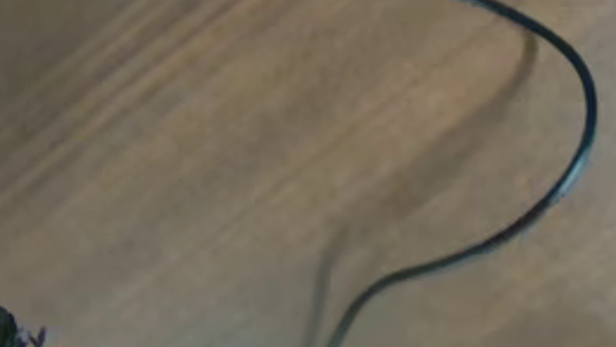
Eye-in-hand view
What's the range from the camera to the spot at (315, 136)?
34.0 centimetres
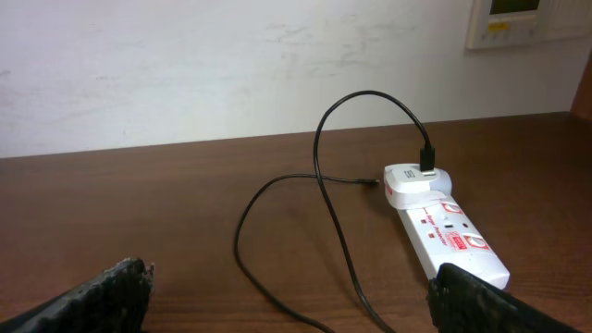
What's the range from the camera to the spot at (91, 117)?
61.0 centimetres
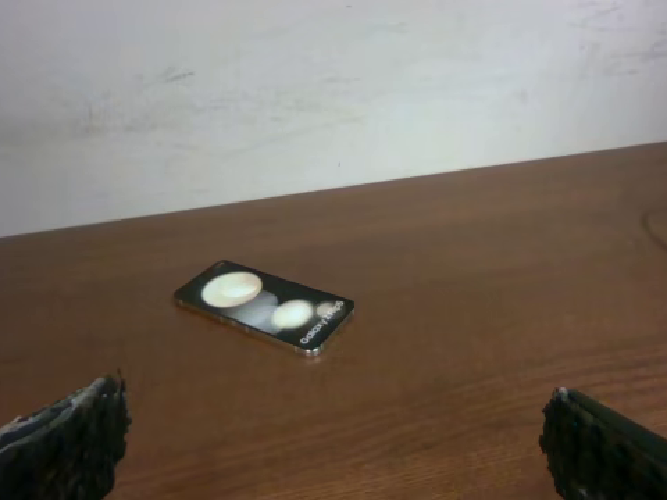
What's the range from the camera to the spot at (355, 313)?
39.9 centimetres
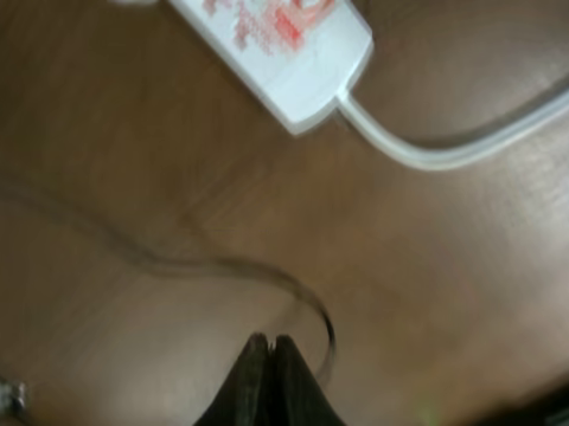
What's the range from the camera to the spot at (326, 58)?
20.9 centimetres
